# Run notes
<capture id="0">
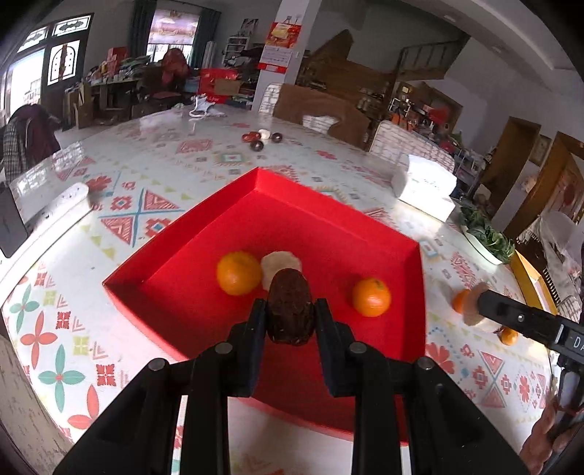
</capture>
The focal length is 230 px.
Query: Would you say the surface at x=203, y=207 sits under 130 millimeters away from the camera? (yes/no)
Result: no
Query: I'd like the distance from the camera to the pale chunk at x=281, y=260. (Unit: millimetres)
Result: roughly 183 millimeters
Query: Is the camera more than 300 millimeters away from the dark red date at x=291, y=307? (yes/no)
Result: no
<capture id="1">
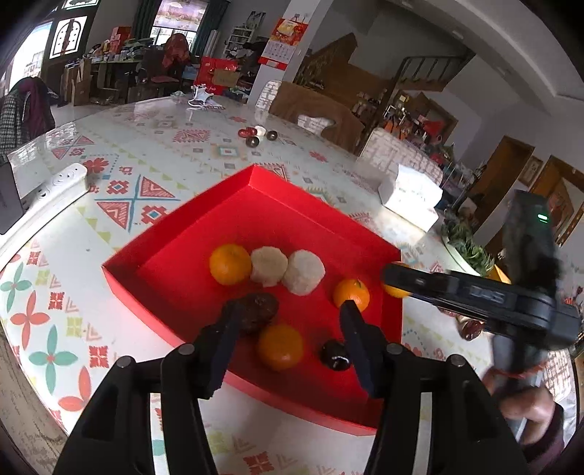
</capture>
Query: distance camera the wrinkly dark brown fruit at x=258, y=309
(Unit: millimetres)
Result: roughly 155 millimeters
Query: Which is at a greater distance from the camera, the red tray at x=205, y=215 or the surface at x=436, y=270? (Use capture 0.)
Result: the surface at x=436, y=270
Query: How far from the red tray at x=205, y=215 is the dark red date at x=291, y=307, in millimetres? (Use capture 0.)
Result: roughly 149 millimeters
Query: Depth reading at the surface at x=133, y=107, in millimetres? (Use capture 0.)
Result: roughly 2220 millimeters
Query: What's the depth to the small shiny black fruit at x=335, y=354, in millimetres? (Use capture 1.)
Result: roughly 154 millimeters
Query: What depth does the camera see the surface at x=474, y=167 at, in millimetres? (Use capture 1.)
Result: roughly 2945 millimeters
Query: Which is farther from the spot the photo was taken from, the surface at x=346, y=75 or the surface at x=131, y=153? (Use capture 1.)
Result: the surface at x=346, y=75
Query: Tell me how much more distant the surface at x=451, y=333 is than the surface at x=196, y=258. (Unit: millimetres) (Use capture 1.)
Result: roughly 65 millimeters
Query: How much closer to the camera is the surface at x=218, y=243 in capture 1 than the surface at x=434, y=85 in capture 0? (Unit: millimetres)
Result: 2666 millimeters
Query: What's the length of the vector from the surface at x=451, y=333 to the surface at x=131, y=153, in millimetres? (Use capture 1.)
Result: roughly 567 millimeters
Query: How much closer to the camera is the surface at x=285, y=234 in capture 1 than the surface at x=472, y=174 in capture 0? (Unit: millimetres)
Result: 2513 millimeters
